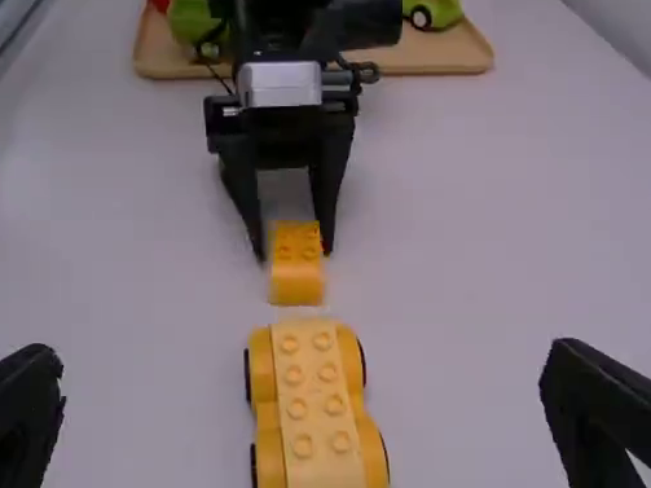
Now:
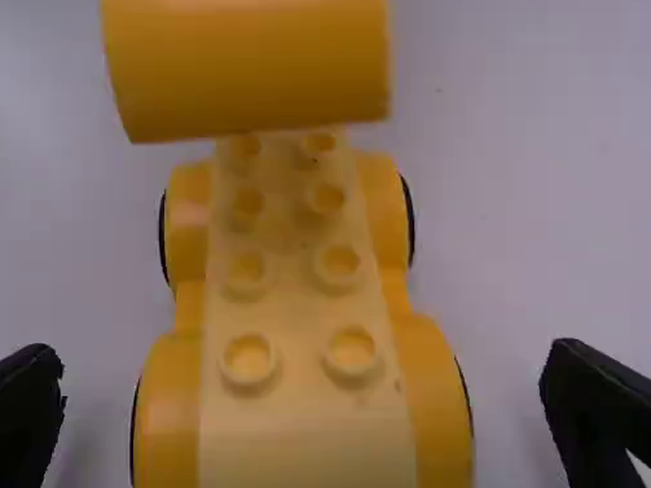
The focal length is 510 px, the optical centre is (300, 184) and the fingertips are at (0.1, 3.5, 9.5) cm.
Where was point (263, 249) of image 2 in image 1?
[304, 396]
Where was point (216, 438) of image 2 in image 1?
[293, 480]
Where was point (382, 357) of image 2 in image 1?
[352, 442]
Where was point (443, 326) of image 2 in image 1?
[378, 425]
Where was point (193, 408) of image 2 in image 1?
[282, 465]
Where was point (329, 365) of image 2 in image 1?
[333, 446]
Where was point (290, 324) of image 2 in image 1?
[317, 429]
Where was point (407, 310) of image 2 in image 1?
[362, 415]
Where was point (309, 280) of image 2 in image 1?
[323, 410]
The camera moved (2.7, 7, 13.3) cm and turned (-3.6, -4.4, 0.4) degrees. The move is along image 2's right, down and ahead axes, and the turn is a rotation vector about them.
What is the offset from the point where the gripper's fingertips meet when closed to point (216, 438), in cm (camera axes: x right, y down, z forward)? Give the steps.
Same point in image 1: (293, 480)
Lens distortion: small
With the camera's turn undone = (293, 480) rotated by (3.6, 4.4, -0.4) degrees = (334, 439)
Disparity in x = 334 − 216 = 118 px
Pixels from centre = 334 − 300 = 34 px
Depth = (focal length × move right − pixels from centre × move ahead) ÷ disparity = (510 × 2.7 − 34 × 13.3) ÷ 118 = (1377 − 452.2) ÷ 118 = 924.8 ÷ 118 = 7.8 cm
Right of the camera = (x − centre x) × depth ÷ focal length = (216 − 300) × 7.8 ÷ 510 = -1.3 cm
Down from the camera = (y − centre y) × depth ÷ focal length = (438 − 184) × 7.8 ÷ 510 = 3.9 cm
From the fingertips = (right, down, depth) − fingertips = (-1.3, 3.9, 7.8) − (0.1, 3.5, 9.5) = (-1.4, 0.4, -1.7) cm
Between the fingers? yes
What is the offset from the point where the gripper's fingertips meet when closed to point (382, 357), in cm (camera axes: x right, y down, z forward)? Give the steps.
Same point in image 1: (352, 442)
Lens distortion: too large to triangulate
Depth by eye ≈ 8.2 cm
Right of the camera = (x − centre x) × depth ÷ focal length = (382 − 300) × 8.2 ÷ 510 = 1.3 cm
Down from the camera = (y − centre y) × depth ÷ focal length = (357 − 184) × 8.2 ÷ 510 = 2.8 cm
From the fingertips = (right, down, depth) − fingertips = (1.3, 2.8, 8.2) − (0.1, 3.5, 9.5) = (1.2, -0.7, -1.3) cm
Between the fingers? maybe
